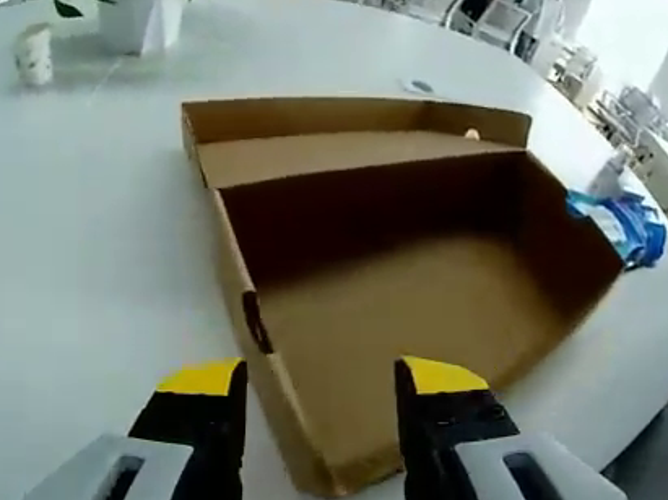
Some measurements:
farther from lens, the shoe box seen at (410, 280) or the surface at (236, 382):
shoe box seen at (410, 280)
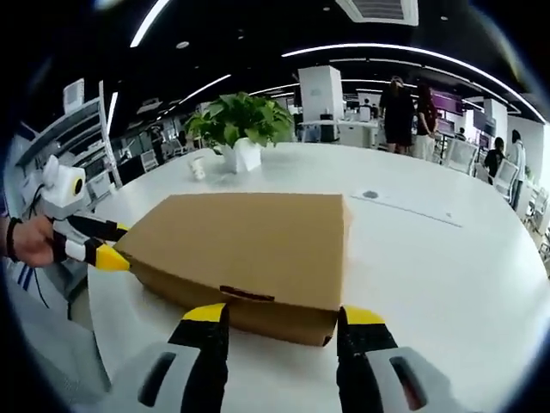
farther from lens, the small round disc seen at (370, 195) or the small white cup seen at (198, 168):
small white cup
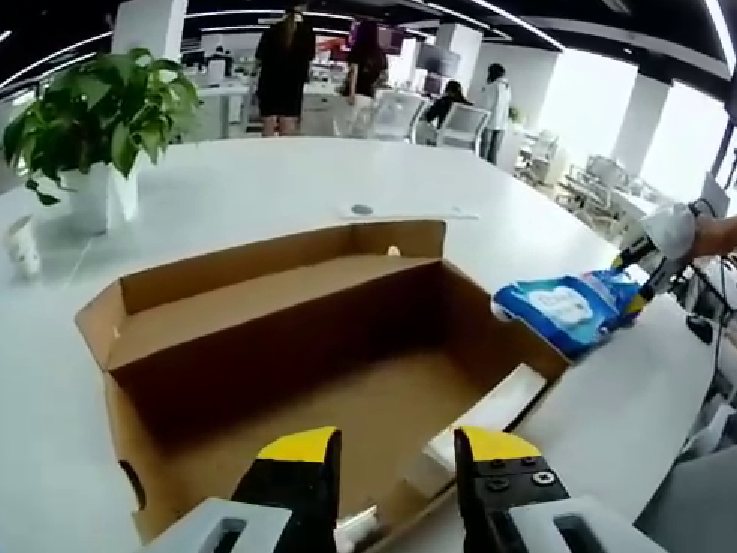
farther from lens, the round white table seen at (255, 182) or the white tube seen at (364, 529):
round white table
